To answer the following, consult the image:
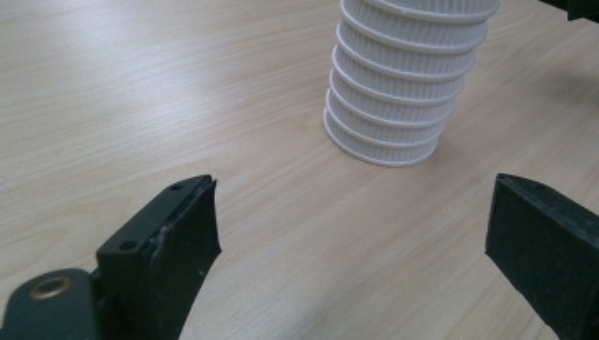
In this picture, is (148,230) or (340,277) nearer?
(148,230)

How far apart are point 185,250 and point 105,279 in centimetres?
1.7

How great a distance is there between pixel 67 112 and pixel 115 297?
0.673 feet

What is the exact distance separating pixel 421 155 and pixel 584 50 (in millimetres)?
310

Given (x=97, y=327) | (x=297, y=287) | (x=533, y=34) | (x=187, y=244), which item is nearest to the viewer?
(x=97, y=327)

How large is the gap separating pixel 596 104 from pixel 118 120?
0.377m

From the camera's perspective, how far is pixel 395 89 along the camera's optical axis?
18.4 centimetres

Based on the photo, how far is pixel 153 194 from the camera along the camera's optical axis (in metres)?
0.191

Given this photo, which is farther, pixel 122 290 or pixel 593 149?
pixel 593 149

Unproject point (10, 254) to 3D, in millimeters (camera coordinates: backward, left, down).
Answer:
(-162, 125, 37)

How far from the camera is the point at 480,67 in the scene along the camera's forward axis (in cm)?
32.4

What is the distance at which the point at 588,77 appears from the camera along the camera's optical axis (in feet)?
1.094

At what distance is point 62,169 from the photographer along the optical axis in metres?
0.198

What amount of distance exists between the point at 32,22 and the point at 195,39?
13.1 cm

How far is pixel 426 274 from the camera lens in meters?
0.170

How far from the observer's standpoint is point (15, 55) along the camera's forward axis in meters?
0.269

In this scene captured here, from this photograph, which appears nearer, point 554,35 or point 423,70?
point 423,70

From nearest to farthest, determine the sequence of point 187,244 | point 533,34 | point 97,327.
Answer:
point 97,327, point 187,244, point 533,34

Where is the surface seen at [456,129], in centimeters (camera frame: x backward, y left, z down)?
(-25.3, -11.3, -2.9)

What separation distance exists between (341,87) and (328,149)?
0.132 ft

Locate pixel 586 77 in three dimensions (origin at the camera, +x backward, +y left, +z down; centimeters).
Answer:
(-33.3, -27.8, -8.9)

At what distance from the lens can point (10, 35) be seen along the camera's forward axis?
11.33 inches

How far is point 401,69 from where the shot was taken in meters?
0.175
